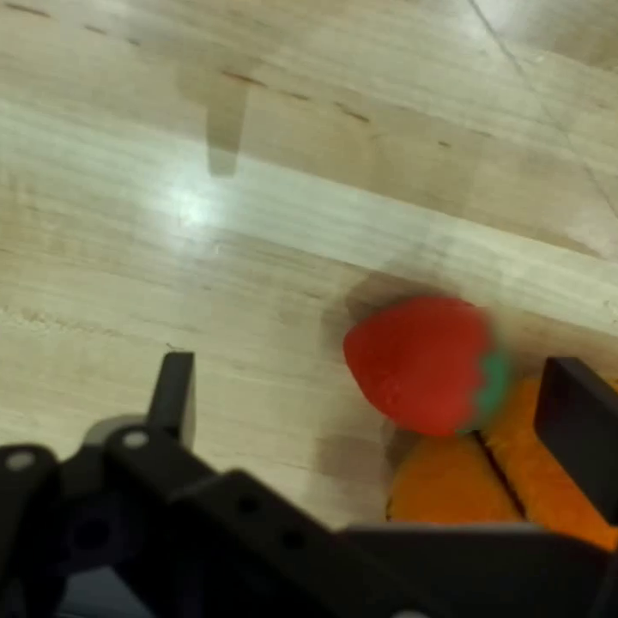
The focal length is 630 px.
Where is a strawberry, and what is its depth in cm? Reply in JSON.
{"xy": [420, 366], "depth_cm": 19.2}
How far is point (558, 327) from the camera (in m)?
0.228
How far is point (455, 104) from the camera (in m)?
0.181
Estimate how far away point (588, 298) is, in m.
0.221
